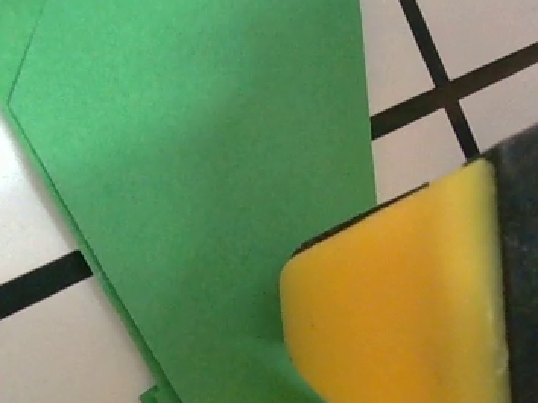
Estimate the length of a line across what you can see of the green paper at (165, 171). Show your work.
True size ≈ 5.0 cm
Edge pixels: (50, 180), (370, 156)
Size in pixels = √((370 - 50)² + (180 - 156)²) = 321 px
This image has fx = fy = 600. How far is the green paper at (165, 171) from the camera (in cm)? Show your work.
Depth = focal length × true size / size in pixels = 600 × 5.0 / 321 = 9.3 cm
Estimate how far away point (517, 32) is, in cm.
12.3
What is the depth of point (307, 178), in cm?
9.6
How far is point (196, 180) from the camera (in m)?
0.088
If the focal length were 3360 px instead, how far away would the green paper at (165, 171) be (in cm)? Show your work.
Depth = focal length × true size / size in pixels = 3360 × 5.0 / 321 = 52.3 cm
